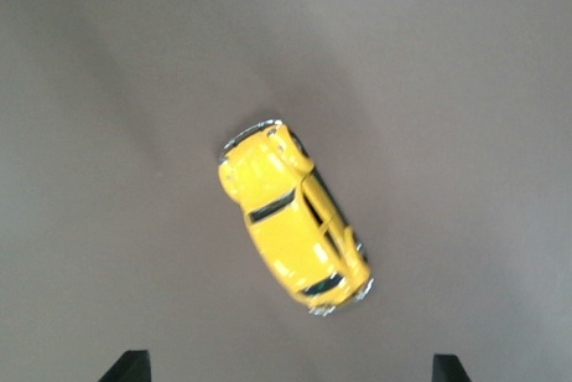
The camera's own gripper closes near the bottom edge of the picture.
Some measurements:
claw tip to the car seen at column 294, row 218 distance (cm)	8.8
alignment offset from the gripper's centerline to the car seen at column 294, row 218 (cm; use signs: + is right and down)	(-0.5, -3.6)
